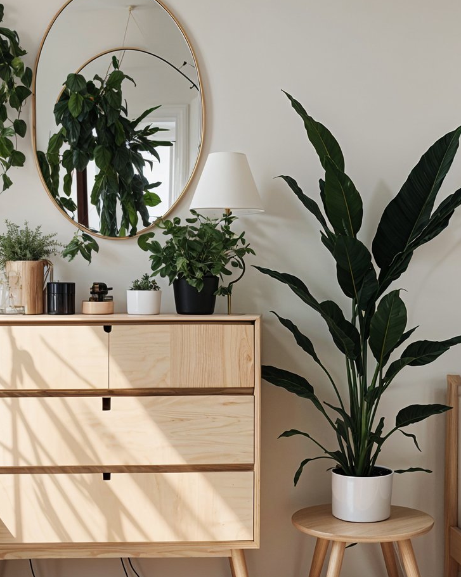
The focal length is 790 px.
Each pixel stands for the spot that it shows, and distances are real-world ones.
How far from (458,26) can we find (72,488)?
2.10 metres

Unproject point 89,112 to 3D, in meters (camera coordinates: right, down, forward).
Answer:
(-0.49, -0.61, 2.75)

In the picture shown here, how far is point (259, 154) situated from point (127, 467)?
3.95ft

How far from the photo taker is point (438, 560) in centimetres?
292

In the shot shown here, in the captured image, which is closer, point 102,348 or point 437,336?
point 102,348

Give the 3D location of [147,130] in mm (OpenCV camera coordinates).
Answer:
(-296, -559, 2815)

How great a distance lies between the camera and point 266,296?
9.38 feet

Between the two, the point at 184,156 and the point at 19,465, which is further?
the point at 184,156

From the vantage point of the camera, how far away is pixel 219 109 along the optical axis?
2.86m

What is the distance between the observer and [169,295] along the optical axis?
283 cm

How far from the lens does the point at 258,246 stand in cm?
285

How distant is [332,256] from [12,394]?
1208 millimetres

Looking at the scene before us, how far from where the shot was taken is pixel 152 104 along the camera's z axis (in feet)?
9.22

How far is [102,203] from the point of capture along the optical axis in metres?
2.81

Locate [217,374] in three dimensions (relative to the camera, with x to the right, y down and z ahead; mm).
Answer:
(-42, 268, 2454)

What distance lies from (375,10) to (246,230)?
913mm

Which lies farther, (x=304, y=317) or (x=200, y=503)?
(x=304, y=317)

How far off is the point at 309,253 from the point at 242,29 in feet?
2.73

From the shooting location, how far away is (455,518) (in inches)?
112

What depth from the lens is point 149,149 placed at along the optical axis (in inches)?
111

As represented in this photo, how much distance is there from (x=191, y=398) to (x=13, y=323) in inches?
23.7
